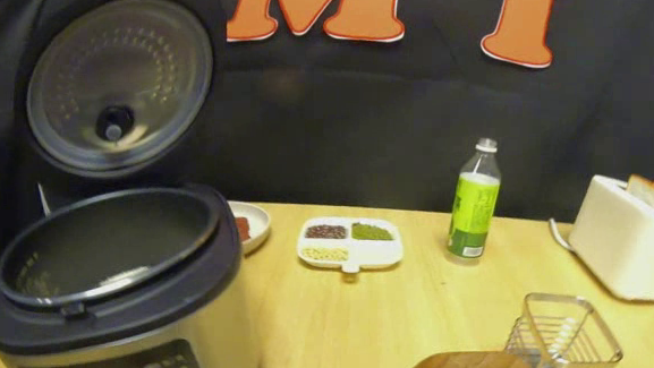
**Between the point at (426, 56) and the point at (397, 189), which is further from where the shot was taken? Tell me briefly.**
The point at (397, 189), I'd say.

**Estimate the distance between the camera and the point at (610, 153). Tell me briefly.**
Around 0.645m.

**From this vantage point, how far off is the point at (396, 35)? Tell me briefly.**
Looks like 0.641m.

